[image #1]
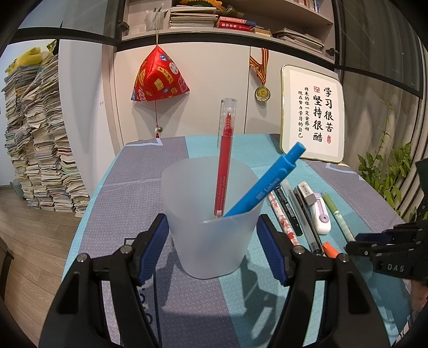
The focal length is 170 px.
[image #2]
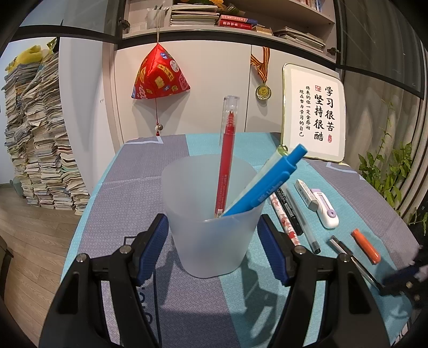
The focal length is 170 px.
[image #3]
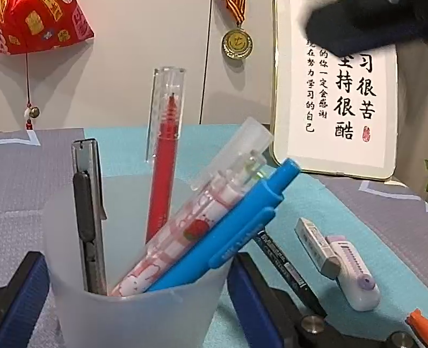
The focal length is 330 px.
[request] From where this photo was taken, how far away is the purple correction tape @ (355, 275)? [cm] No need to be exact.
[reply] 22
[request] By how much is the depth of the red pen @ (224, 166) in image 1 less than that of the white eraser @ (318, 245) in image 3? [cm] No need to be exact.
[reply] 12
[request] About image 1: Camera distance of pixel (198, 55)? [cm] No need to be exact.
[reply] 47
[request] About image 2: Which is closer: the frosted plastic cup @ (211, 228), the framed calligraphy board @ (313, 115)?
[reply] frosted plastic cup
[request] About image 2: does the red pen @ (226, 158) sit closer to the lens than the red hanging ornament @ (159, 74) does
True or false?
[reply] true
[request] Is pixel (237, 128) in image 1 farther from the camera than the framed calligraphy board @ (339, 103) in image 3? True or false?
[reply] true
